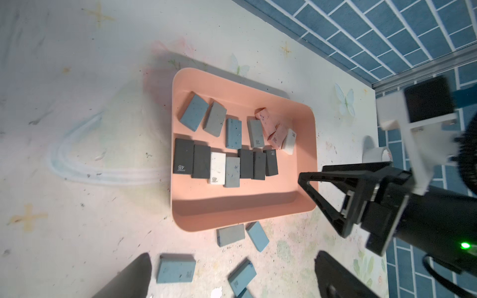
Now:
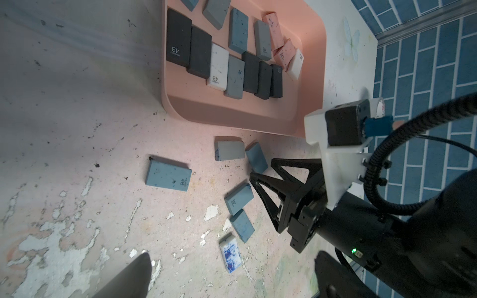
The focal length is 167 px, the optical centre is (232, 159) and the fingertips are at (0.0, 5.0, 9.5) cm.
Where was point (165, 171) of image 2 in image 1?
[173, 268]
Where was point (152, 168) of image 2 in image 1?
[162, 267]
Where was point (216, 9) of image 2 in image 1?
[213, 125]
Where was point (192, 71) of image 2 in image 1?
[195, 178]
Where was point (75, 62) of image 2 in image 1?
[107, 196]
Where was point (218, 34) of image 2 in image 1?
[217, 140]
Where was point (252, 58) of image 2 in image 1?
[246, 152]
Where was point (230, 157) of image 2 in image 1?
[231, 241]
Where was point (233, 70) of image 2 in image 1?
[230, 167]
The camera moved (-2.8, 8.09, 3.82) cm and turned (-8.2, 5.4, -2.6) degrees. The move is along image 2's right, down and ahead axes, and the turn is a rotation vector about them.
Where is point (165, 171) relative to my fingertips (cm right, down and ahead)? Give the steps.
Same point in image 1: (173, 268)
Lens distortion: small, but non-square pixels can throw off triangulation
Depth by eye ≈ 17.7 cm
Right of the camera = (x - centre x) × depth / focal length = (165 - 232) × 17.7 / 167 = -7.1 cm
Down from the camera = (y - centre y) × depth / focal length = (171 - 159) × 17.7 / 167 = 1.3 cm
From the fingertips = (right, down, depth) - fingertips = (-7.1, 1.3, 17.7) - (0.0, 5.0, 9.5) = (-7.1, -3.7, 8.2) cm
Between the fingers? no
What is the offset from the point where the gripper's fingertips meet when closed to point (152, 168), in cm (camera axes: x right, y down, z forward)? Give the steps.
Same point in image 1: (162, 267)
Lens distortion: small, but non-square pixels can throw off triangulation
Depth by eye ≈ 16.9 cm
Right of the camera = (x - centre x) × depth / focal length = (152 - 232) × 16.9 / 167 = -8.1 cm
Down from the camera = (y - centre y) × depth / focal length = (168 - 159) × 16.9 / 167 = 0.9 cm
From the fingertips = (right, down, depth) - fingertips = (-8.1, 0.9, 16.9) - (0.0, 5.0, 9.5) = (-8.1, -4.1, 7.4) cm
Between the fingers? no
